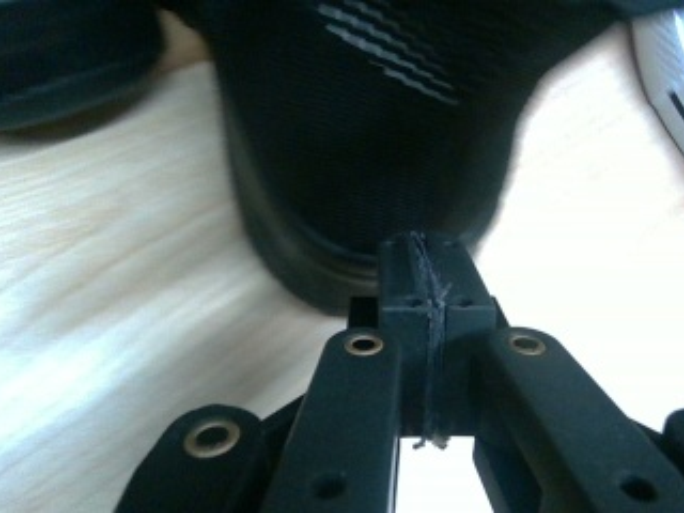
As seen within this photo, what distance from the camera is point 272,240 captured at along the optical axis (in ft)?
0.469

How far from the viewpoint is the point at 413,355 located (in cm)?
8.1

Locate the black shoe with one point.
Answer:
[370, 129]

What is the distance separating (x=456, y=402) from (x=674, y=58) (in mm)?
227

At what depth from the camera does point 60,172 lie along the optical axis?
0.544ft

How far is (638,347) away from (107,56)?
0.212 m

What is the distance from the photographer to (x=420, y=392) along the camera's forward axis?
8.2cm

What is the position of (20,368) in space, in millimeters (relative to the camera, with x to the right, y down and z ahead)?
(-93, 32, 140)

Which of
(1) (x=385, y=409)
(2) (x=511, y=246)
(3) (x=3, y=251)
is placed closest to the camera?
(1) (x=385, y=409)

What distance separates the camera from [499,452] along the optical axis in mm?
73

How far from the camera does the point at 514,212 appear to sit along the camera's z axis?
18.9 centimetres

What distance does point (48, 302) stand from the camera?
14.8 cm

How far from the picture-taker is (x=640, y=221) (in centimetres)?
19.8

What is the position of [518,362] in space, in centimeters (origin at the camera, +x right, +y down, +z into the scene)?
(2.7, 1.6, 6.8)

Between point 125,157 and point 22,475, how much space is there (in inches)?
4.08

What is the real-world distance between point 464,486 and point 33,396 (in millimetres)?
131

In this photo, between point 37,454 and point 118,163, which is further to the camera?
point 118,163

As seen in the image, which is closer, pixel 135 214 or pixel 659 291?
pixel 135 214
